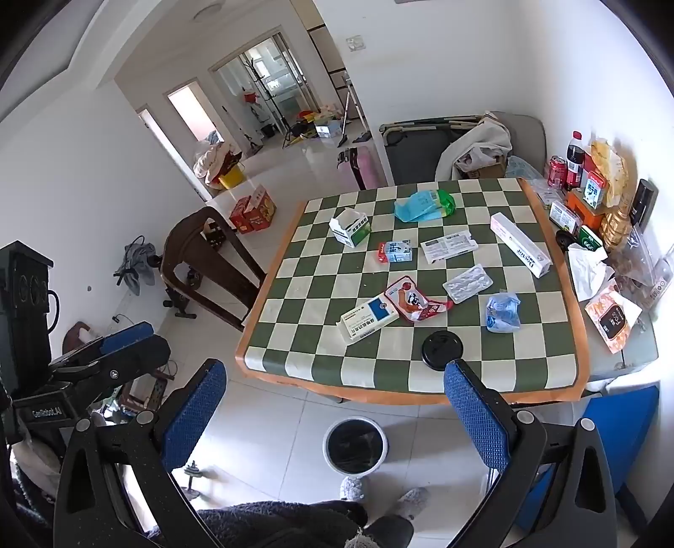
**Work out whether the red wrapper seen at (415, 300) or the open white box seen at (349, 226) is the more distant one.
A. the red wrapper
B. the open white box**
B. the open white box

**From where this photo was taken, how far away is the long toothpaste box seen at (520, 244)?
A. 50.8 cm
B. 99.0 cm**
A. 50.8 cm

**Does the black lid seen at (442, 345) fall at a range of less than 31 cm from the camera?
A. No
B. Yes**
A. No

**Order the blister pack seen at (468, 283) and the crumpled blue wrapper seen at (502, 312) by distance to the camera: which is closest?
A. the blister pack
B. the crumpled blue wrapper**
B. the crumpled blue wrapper

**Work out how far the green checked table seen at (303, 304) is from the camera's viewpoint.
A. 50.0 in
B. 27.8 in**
B. 27.8 in

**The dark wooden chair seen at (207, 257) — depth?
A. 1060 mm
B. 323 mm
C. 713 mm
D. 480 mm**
A. 1060 mm

